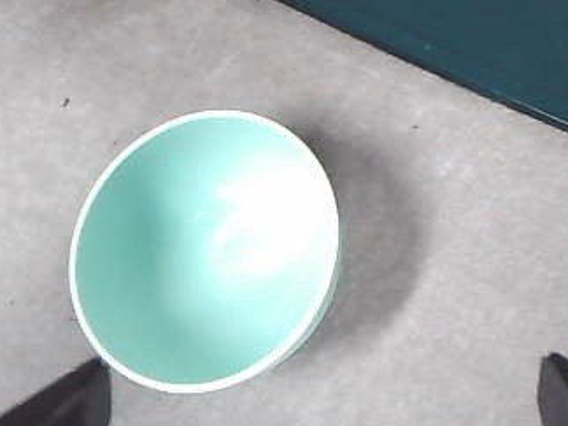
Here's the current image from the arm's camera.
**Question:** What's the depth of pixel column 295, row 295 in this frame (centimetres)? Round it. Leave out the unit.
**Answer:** 37

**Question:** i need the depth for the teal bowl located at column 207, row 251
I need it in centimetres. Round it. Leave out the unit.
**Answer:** 39

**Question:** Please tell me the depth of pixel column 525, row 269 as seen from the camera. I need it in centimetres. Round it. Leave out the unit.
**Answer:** 34

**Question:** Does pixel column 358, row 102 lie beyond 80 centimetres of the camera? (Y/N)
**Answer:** N

